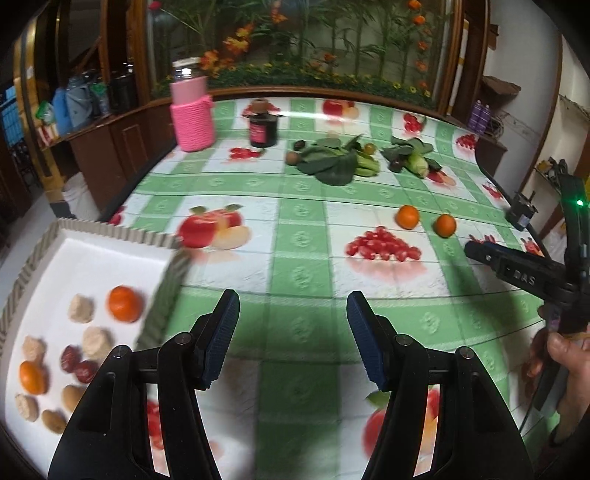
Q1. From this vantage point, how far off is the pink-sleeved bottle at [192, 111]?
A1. Approximately 328 millimetres.

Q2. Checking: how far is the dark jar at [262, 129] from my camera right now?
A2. I'd estimate 375 millimetres.

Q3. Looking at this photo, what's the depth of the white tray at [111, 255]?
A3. Its depth is about 198 millimetres.

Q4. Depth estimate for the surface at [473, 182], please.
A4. Depth: 401 millimetres.

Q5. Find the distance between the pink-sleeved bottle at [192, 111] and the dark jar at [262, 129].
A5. Best guess: 135 millimetres.

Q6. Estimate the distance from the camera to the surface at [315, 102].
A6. It's about 465 millimetres away.

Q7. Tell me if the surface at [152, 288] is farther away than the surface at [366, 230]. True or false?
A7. False

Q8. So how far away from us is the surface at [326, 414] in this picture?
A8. Looks like 127 millimetres.

